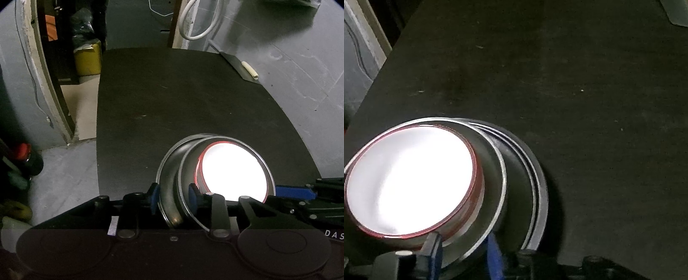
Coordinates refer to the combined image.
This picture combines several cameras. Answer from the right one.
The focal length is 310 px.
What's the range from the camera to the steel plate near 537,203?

I'd estimate 19.4 cm.

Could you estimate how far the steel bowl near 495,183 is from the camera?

17.3 cm or so.

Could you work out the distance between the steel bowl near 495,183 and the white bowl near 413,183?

I get 4.7 cm.

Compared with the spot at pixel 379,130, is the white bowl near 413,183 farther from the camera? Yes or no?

No.

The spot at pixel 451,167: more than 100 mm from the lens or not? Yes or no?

Yes.

